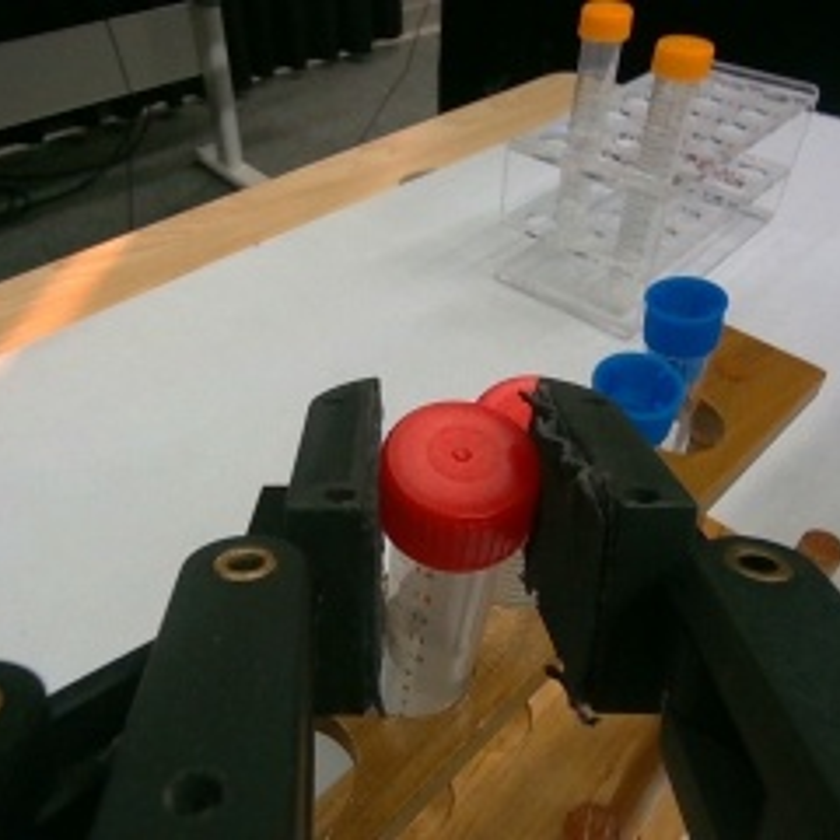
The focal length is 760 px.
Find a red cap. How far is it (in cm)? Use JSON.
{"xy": [460, 463], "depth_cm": 9.3}
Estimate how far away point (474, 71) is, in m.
1.49
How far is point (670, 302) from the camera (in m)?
0.16
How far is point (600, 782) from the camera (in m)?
0.19
